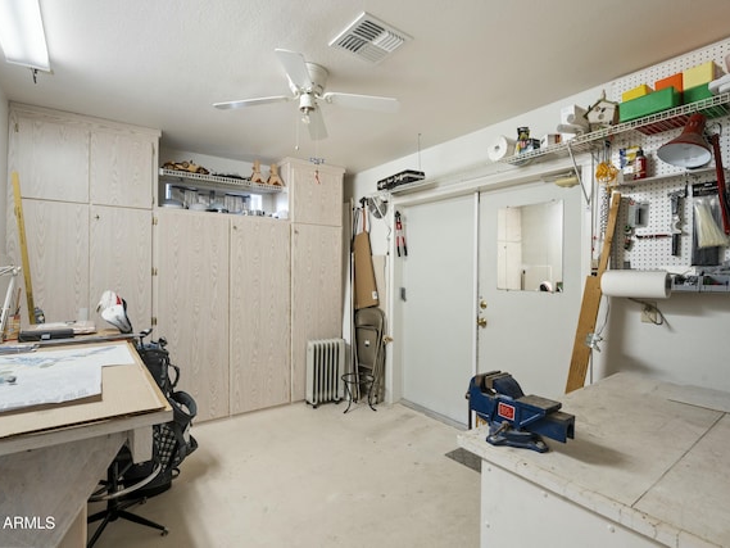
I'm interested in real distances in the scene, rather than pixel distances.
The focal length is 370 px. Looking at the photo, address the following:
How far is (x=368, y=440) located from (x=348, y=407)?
0.73m

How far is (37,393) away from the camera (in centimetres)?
103

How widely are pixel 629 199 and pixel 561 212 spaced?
0.48m

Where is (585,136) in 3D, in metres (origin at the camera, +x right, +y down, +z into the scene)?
(1.21, -0.75, 2.02)

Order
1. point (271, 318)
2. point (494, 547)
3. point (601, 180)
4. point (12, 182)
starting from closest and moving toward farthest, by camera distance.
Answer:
point (494, 547), point (601, 180), point (12, 182), point (271, 318)

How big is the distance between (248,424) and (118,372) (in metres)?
2.16

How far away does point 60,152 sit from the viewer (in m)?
2.75

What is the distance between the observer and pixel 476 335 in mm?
3003

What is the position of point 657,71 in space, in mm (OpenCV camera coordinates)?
(1554, -1074, 1945)

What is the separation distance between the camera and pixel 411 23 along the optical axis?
66.8 inches

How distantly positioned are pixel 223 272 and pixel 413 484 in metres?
2.28

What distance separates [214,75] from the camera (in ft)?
7.16

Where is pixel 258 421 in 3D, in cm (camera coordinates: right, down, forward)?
(-93, 129, 330)

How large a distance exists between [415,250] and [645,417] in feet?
8.26

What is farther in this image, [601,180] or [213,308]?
[213,308]

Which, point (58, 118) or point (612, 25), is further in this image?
point (58, 118)

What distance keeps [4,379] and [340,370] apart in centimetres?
285

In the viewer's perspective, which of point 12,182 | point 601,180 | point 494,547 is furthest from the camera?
point 12,182

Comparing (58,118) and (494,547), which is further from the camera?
(58,118)

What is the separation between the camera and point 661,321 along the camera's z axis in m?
1.92

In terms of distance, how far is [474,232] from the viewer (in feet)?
10.1

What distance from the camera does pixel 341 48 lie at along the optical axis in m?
1.87

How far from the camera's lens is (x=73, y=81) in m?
2.29
